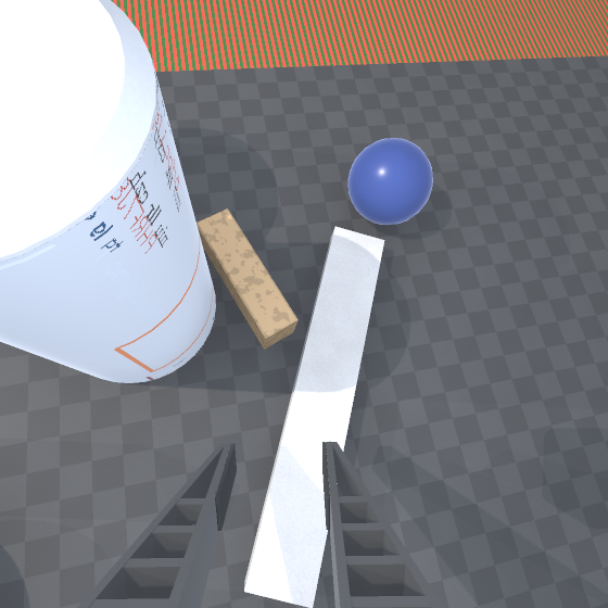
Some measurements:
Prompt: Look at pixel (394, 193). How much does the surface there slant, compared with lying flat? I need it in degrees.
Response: around 51 degrees

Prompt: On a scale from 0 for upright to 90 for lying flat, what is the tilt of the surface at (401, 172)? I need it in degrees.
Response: around 67 degrees

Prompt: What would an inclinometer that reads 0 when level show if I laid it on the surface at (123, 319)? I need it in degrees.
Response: around 90 degrees

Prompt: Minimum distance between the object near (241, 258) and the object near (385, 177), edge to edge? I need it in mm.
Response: around 55 mm

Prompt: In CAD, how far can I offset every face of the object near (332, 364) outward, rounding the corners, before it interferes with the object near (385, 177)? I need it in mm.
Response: around 7 mm

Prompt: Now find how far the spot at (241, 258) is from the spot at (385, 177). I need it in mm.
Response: around 72 mm

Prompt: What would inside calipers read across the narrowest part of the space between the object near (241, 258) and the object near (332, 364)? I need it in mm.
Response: around 6 mm

